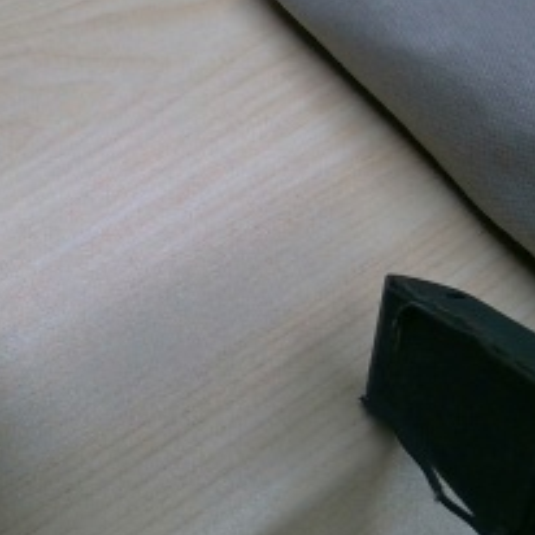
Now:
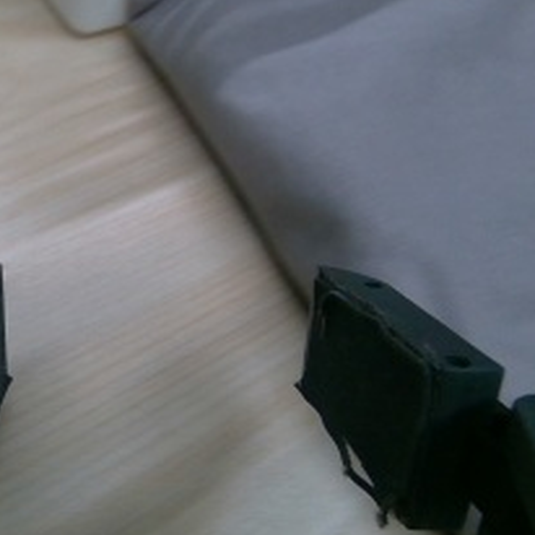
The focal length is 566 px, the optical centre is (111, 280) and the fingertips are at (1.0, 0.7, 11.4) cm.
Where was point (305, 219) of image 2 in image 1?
[521, 161]
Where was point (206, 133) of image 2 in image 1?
[369, 89]
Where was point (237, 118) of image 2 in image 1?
[417, 61]
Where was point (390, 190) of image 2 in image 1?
out of view
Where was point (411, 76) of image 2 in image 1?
out of view
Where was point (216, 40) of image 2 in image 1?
out of view
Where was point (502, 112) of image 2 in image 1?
out of view
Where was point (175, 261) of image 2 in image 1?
[362, 228]
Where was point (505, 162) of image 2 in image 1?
out of view
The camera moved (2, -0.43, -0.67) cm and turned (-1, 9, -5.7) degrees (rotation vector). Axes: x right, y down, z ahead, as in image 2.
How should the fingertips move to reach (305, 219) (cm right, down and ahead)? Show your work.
In image 1: (521, 161)
Lens distortion: small
Without the rotation = (521, 161) rotated by (1, -9, 5.7) degrees = (408, 196)
Parallax in x = 408 - 305 = 103 px
Pixels from centre = 408 - 111 = 297 px
Depth = (focal length · move right - pixels from centre · move ahead) / parallax = (566 · 2 - 297 · (-0.67)) / 103 = (1132 - (-198.99)) / 103 = 1330.99 / 103 = 12.9 cm
Right of the camera = (x - centre x) · depth / focal length = (305 - 111) · 12.9 / 566 = 4.4 cm
Down from the camera = (y - centre y) · depth / focal length = (219 - 280) · 12.9 / 566 = -1.4 cm
Offset = (right, down, depth) - fingertips = (4.4, -1.4, 12.9) - (1.0, 0.7, 11.4) = (3.4, -2.1, 1.5) cm
Would the fingertips close on that exact spot? no
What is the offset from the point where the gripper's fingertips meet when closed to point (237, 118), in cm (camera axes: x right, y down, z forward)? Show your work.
In image 1: (417, 61)
Lens distortion: small
Without the rotation = (417, 61) rotated by (1, -9, 5.7) degrees = (331, 91)
Parallax in x = 331 - 237 = 94 px
Pixels from centre = 331 - 111 = 220 px
Depth = (focal length · move right - pixels from centre · move ahead) / parallax = (566 · 2 - 220 · (-0.67)) / 94 = (1132 - (-147.4)) / 94 = 1279.4 / 94 = 13.6 cm
Right of the camera = (x - centre x) · depth / focal length = (237 - 111) · 13.6 / 566 = 3.0 cm
Down from the camera = (y - centre y) · depth / focal length = (118 - 280) · 13.6 / 566 = -3.9 cm
Offset = (right, down, depth) - fingertips = (3.0, -3.9, 13.6) - (1.0, 0.7, 11.4) = (2.0, -4.6, 2.2) cm
Would the fingertips close on that exact spot? no
